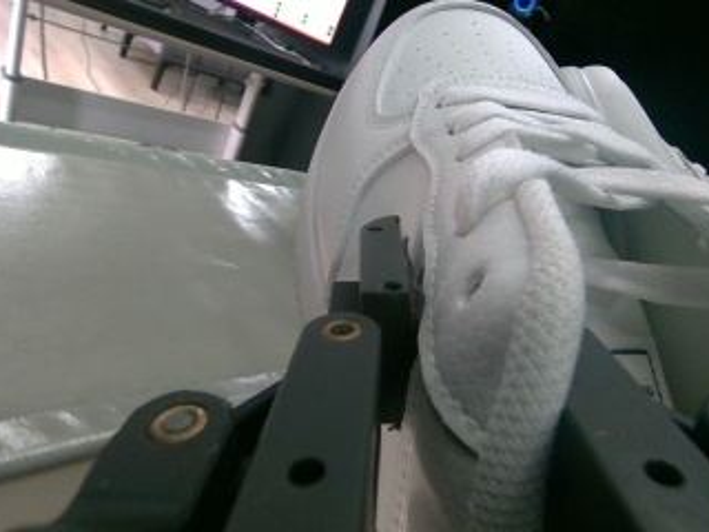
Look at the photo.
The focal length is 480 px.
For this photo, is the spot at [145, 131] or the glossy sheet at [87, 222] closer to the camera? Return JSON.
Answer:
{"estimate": "glossy sheet at [87, 222]"}
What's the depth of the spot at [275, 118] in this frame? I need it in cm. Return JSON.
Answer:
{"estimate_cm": 213.0}
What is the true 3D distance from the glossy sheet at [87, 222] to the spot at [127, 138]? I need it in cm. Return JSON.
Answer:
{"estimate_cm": 170.5}
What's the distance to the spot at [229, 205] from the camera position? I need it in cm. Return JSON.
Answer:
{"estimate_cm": 36.7}
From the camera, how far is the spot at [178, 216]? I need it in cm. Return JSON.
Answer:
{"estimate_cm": 32.5}
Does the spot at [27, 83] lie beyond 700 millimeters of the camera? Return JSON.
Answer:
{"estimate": true}
